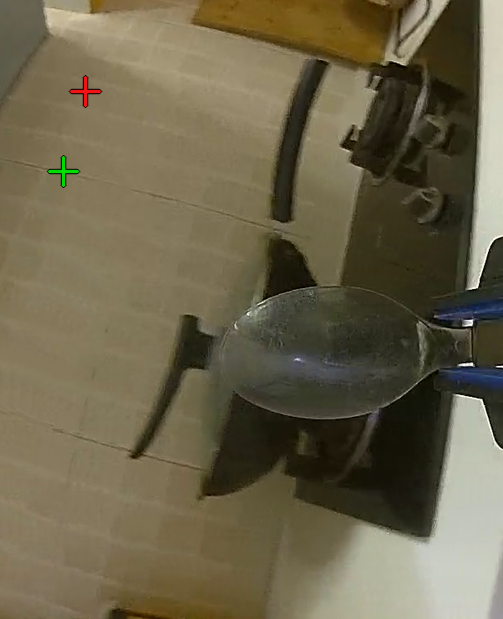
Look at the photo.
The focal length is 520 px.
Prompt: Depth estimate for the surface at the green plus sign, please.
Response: The depth of the surface at the green plus sign is 93.1 centimetres.

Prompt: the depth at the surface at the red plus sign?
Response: The range from the camera to the surface at the red plus sign is 98.7 centimetres.

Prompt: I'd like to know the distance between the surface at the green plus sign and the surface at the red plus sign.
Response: The direct distance between the surface at the green plus sign and the surface at the red plus sign works out to 20.2 centimetres.

